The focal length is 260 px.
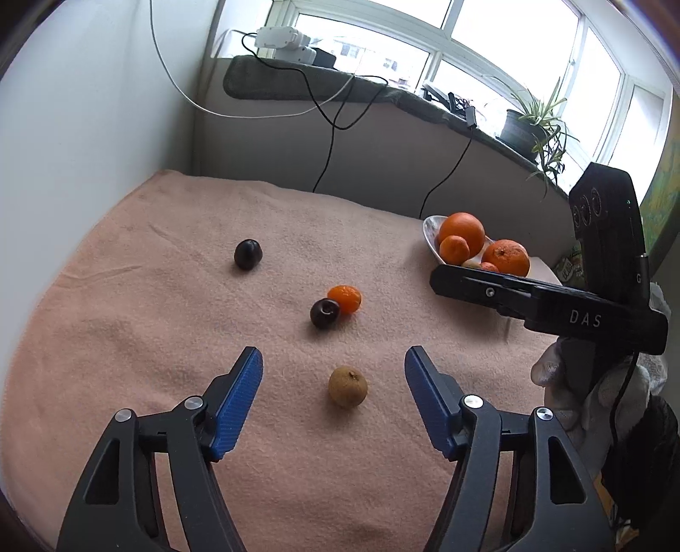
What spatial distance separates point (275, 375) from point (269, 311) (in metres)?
0.059

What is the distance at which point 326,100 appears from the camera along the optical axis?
382 millimetres

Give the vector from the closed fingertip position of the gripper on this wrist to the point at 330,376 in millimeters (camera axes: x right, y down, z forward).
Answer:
(-3, 31, 44)

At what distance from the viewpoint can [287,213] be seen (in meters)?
0.311

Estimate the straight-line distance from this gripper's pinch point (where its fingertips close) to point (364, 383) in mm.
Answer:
44

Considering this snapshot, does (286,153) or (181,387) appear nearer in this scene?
(181,387)

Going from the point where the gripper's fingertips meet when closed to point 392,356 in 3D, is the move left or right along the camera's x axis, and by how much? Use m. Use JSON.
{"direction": "right", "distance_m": 0.047}

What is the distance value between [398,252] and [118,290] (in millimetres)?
304

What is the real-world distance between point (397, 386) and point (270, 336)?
102mm

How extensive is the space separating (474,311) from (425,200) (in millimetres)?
326

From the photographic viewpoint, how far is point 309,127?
415 millimetres

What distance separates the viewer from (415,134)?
0.434 metres

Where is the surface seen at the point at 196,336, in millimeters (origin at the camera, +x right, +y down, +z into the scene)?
(-99, 39, 166)

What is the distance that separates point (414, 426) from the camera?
0.523 feet

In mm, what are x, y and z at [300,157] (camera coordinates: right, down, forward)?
(-66, -238, 455)

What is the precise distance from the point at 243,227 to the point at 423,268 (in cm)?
21.6

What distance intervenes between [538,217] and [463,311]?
60.1cm

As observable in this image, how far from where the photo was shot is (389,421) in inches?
6.26

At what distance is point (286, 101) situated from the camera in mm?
380

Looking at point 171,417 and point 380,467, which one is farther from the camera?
point 380,467

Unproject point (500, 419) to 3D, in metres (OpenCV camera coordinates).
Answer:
(0.050, 0.041, 0.059)

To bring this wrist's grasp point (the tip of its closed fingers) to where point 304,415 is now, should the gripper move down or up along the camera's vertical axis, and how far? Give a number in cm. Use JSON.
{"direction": "down", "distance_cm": 5.0}

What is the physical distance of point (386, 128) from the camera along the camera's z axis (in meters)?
0.425

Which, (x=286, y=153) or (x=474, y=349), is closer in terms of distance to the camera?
(x=474, y=349)

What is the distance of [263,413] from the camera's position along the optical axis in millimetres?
143

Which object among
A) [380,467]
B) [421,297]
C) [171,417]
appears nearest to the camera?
[171,417]

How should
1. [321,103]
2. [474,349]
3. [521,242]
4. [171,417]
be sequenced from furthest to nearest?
[521,242], [321,103], [474,349], [171,417]
